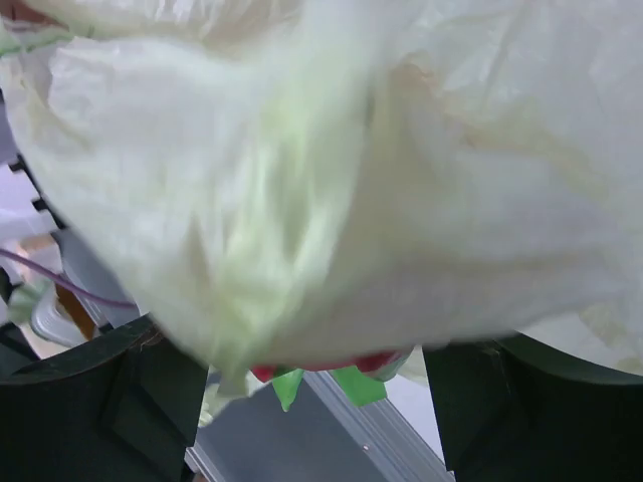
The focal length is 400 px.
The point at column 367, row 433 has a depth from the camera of 0.45 meters.
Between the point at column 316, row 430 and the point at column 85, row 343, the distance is 0.48 meters.
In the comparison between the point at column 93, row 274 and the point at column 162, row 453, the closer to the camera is the point at column 162, row 453.
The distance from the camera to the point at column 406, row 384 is 0.39 meters.
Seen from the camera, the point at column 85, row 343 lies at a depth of 0.09 meters.
